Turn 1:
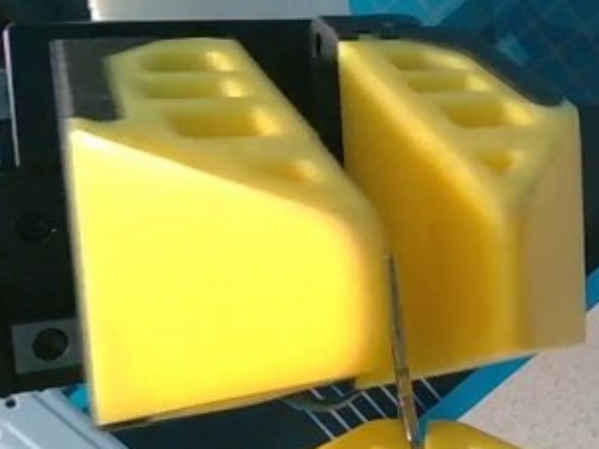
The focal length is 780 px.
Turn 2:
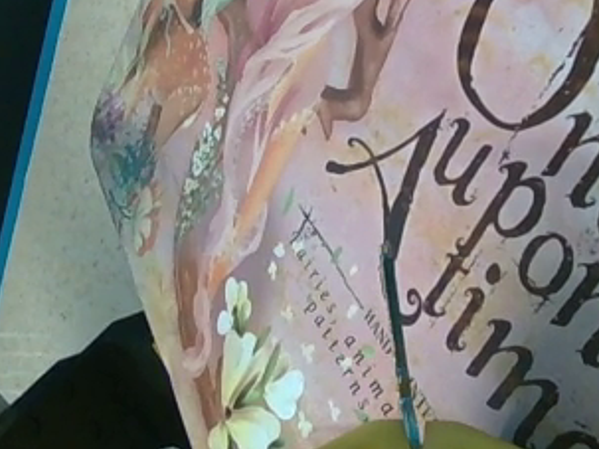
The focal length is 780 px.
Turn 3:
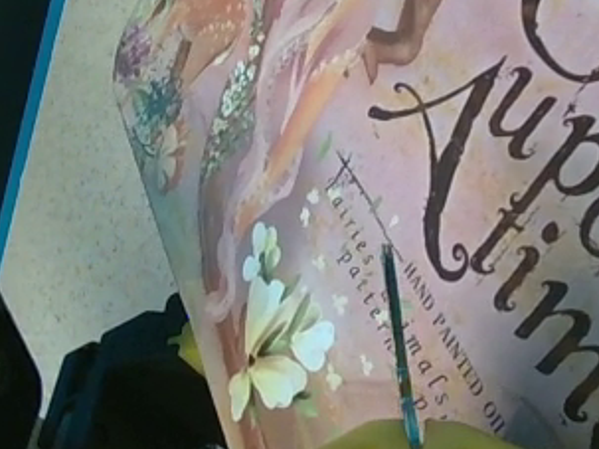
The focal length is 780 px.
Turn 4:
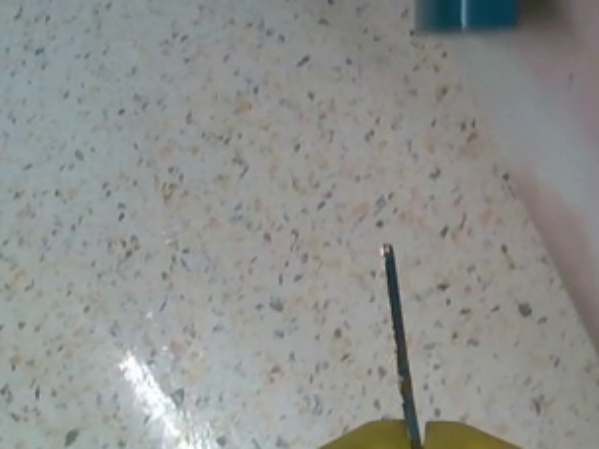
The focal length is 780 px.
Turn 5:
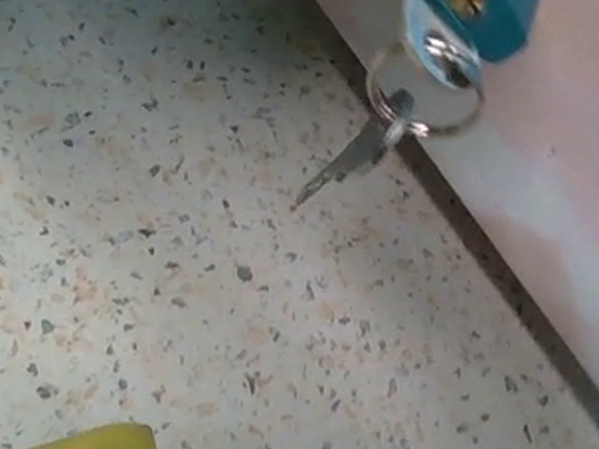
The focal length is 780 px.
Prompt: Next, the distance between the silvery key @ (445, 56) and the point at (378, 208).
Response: They're about 10 centimetres apart.

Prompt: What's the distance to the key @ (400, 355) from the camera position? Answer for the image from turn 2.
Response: It's roughly 12 centimetres from the lens.

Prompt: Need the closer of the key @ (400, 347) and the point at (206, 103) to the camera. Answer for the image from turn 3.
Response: The key @ (400, 347) sits closer.

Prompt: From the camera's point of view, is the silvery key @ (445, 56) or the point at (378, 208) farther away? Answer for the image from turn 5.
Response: The point at (378, 208).

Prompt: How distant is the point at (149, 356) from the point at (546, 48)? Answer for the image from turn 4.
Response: It's about 17 centimetres.

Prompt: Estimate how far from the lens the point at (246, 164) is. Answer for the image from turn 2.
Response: 16 centimetres.

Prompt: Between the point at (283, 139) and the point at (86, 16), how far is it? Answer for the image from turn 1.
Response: About 14 centimetres.

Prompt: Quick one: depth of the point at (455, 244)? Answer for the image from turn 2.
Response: Roughly 11 centimetres from the viewpoint.

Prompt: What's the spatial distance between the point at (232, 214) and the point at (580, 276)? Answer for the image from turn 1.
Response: It's about 4 centimetres.

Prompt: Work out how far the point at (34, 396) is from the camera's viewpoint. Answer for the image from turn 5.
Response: I'd say 15 centimetres.

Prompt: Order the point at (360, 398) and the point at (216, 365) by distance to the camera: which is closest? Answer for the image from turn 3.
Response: Looks like the point at (360, 398).

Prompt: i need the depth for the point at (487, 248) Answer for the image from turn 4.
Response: Close to 21 centimetres.

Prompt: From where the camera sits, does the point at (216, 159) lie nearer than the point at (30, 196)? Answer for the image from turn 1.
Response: Yes

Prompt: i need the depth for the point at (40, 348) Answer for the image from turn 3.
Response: Close to 53 centimetres.

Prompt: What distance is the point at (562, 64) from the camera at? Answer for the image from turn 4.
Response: Looks like 10 centimetres.

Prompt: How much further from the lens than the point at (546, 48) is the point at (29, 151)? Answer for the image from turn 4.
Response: 17 centimetres more distance.

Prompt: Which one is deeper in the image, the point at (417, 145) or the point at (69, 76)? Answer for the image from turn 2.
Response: The point at (69, 76), I'd say.

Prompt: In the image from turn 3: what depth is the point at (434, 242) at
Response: That's 11 centimetres.

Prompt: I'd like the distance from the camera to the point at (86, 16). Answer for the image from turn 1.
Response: It's roughly 21 centimetres from the lens.

